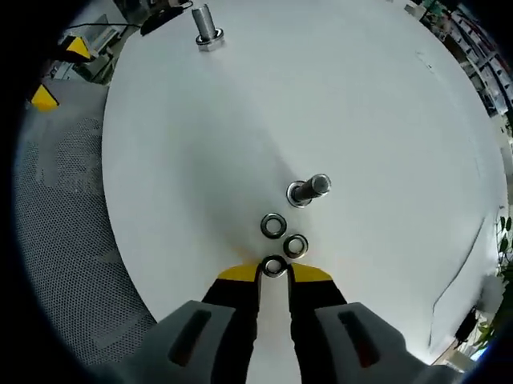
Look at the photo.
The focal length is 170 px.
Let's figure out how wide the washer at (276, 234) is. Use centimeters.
1.9
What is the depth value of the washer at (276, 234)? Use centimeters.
12.4
